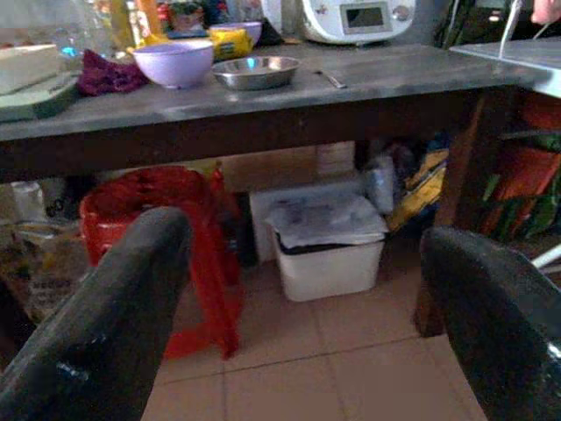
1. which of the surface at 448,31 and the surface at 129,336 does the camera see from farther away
The more distant is the surface at 448,31.
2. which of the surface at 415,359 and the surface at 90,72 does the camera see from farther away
The more distant is the surface at 415,359.
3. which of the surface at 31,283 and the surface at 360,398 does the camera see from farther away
The more distant is the surface at 31,283.
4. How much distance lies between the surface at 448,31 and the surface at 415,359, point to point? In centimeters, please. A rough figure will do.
About 97 cm apart.
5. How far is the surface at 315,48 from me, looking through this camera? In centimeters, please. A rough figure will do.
92 cm or so.
